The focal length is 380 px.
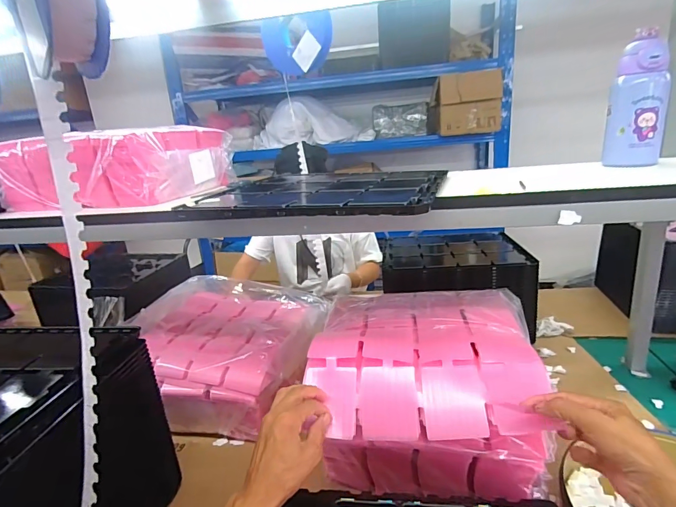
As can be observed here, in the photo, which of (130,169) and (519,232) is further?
(519,232)

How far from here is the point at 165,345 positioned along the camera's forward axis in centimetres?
77.7

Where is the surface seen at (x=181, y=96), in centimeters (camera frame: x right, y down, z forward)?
(-92.7, -93.0, 225.0)

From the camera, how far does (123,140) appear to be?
0.62m

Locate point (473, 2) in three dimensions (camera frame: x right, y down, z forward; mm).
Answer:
(788, -1465, 2218)

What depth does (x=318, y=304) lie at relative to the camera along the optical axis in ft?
2.96

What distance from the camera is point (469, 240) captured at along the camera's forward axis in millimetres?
1158

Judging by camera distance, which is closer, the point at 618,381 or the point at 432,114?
the point at 618,381

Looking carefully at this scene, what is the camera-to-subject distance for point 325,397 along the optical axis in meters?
0.51

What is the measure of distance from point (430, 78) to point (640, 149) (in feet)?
5.60

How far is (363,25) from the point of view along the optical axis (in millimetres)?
1960

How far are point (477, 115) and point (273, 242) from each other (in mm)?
1253

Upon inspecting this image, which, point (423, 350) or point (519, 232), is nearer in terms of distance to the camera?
point (423, 350)

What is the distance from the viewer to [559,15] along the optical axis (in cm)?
200.4

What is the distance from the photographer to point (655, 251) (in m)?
0.78

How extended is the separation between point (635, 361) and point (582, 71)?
191.8cm

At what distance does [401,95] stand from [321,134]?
51.3 cm

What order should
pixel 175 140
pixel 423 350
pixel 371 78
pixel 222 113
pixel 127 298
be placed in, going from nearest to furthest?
pixel 423 350, pixel 175 140, pixel 127 298, pixel 371 78, pixel 222 113

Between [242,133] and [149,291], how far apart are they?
1432mm

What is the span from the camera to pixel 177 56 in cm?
210.8

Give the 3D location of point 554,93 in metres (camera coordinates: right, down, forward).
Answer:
(1.307, -0.968, 2.296)

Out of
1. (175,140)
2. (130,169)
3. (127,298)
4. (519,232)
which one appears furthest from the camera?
(519,232)

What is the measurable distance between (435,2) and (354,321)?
72.37 inches
